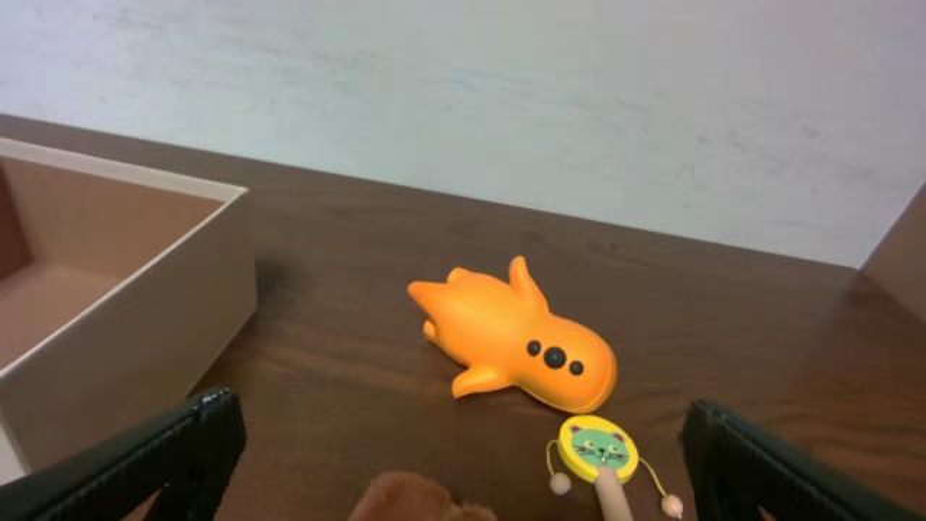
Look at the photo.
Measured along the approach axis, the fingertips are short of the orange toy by 18.0 cm.
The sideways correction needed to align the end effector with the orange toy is 4.0 cm right.
